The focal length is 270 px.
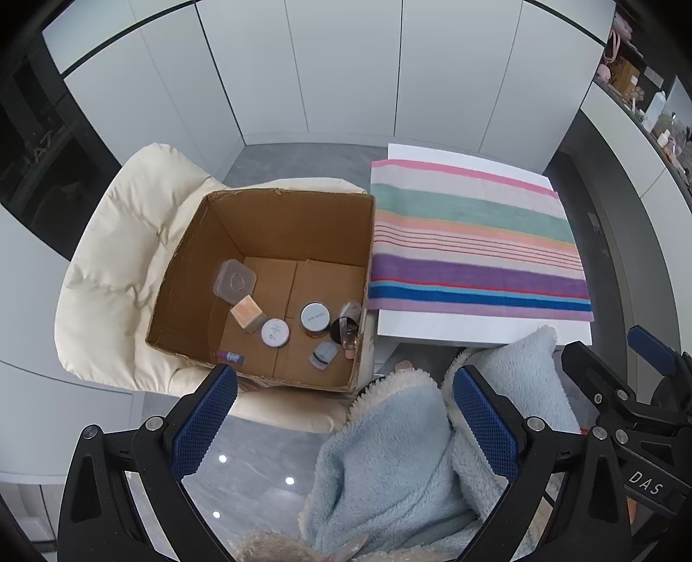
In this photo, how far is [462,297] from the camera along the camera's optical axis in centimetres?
49.8

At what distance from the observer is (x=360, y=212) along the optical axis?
1.356ft

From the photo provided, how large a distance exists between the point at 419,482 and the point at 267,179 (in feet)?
4.592

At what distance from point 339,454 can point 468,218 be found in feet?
1.856

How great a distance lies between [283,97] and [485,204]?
45.20 inches

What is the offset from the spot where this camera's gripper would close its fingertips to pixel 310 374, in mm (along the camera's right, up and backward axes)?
(-65, -121, -358)

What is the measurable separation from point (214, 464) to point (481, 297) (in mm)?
1056

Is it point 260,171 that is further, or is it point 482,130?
point 260,171

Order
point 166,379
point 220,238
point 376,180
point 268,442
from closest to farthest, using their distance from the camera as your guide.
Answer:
point 166,379
point 220,238
point 376,180
point 268,442

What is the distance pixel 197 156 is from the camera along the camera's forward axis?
102.8 cm

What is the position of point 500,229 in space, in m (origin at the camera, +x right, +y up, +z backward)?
(0.379, 0.154, -0.555)

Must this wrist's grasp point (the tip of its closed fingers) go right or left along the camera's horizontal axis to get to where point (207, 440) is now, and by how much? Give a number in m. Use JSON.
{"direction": "left", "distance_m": 0.050}

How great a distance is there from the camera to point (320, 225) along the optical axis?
1.507 feet

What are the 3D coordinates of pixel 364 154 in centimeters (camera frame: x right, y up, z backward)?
(10.8, 74.4, -130.0)

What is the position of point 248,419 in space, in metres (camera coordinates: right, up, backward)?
(-0.152, -0.199, -0.367)

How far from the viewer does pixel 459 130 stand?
3.574 ft

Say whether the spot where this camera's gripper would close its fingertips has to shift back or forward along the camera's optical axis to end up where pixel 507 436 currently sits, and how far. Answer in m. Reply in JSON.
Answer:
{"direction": "back", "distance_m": 0.068}

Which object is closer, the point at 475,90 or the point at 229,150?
the point at 475,90

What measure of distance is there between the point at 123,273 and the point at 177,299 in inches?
6.26

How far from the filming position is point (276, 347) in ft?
1.676

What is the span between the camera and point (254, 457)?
0.793m

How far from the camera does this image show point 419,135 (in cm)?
119.2

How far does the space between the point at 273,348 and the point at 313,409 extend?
7.09 inches

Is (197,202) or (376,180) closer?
(197,202)

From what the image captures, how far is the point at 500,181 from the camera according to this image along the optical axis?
2.020 feet

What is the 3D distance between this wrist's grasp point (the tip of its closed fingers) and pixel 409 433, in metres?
0.268

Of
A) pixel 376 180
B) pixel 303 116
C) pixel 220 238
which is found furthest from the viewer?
pixel 303 116
